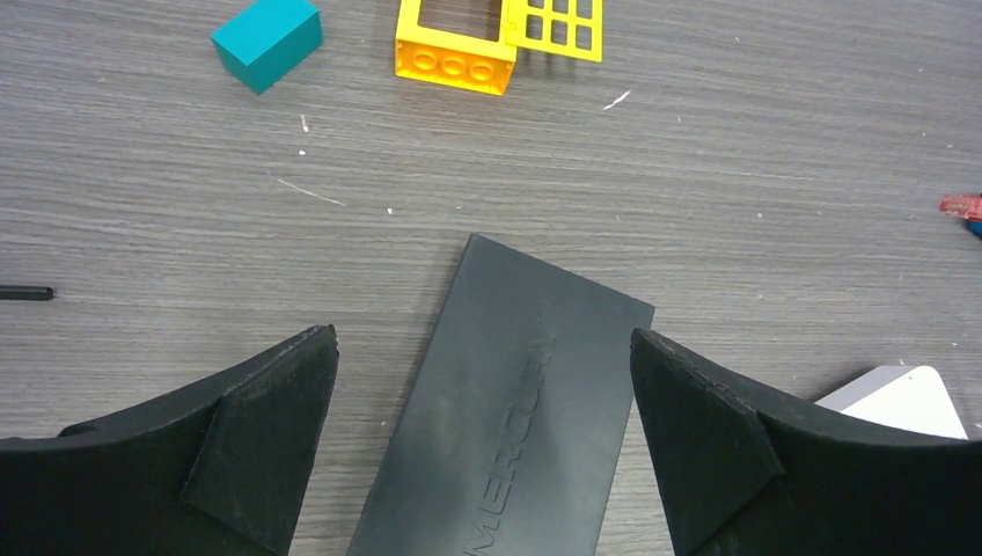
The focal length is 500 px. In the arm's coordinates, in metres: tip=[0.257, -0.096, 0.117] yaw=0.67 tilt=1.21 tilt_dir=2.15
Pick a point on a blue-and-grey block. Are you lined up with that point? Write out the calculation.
Blue-and-grey block: at (271, 35)
Going straight down, the gripper lands at: (448, 376)
Gap right in the image ≈ -0.094 m
Gap up in the image ≈ 0.166 m
Image right, in the arm's axes = (cos(yaw), sin(yaw)) = (cos(0.67), sin(0.67)) = (0.784, 0.621)
Image up, in the arm's axes = (-sin(yaw), cos(yaw)) = (-0.621, 0.784)
Move = gap right * image right + gap up * image up = -0.094 * (0.784, 0.621) + 0.166 * (-0.621, 0.784) = (-0.177, 0.072) m
Goal = tip + move = (0.257, -0.096) + (-0.177, 0.072) = (0.080, -0.024) m
Length of the move = sqrt((-0.177)^2 + 0.072^2) = 0.191 m
Lined up (within 0.02 m)? 0.191 >= 0.02, so no
